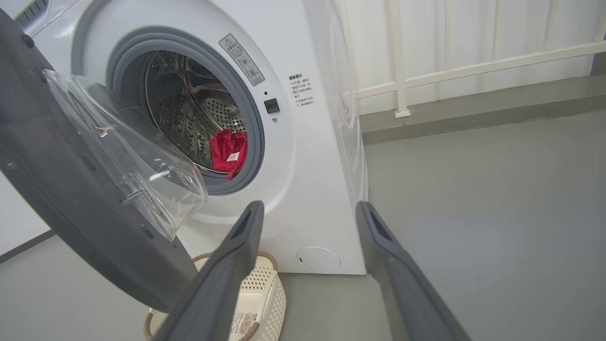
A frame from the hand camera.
point <271, 154> distance from viewpoint: 423 mm
point <289, 187>-point <427, 71> closer to camera: point <289, 187>
point <458, 80>/point <262, 63> farther from lens: point <458, 80>
spatial distance point <533, 112> to point <262, 63>: 1075 mm
line length point <271, 154> to point <458, 80>: 1033 mm
